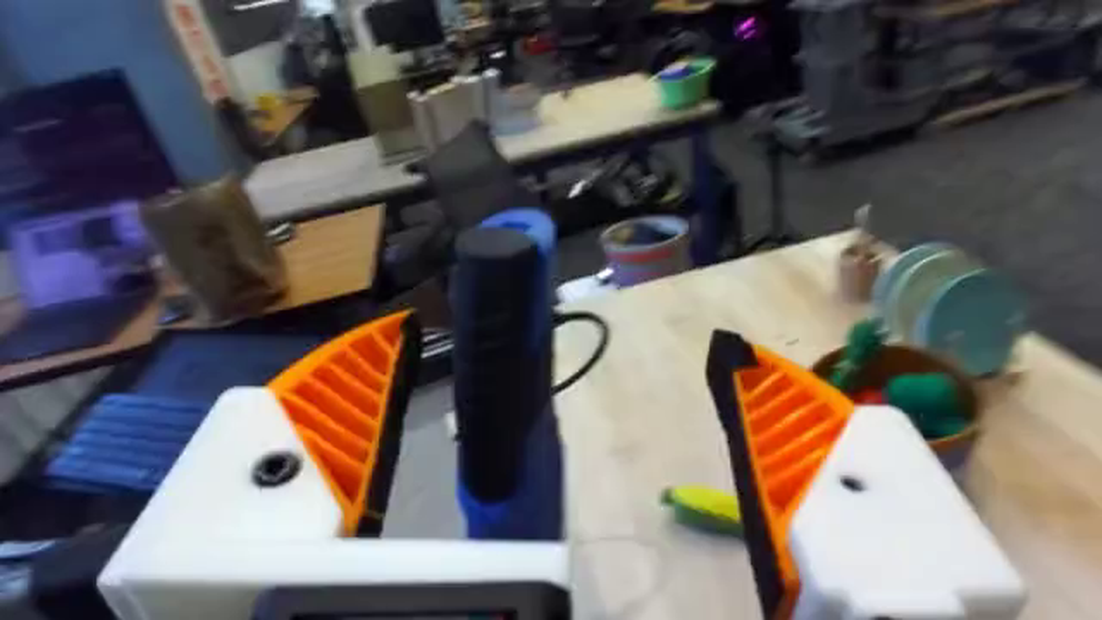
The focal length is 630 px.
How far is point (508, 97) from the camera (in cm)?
241.0
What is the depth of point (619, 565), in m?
0.55
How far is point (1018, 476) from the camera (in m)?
0.55
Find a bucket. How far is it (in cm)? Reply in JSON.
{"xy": [644, 241], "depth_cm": 119.0}
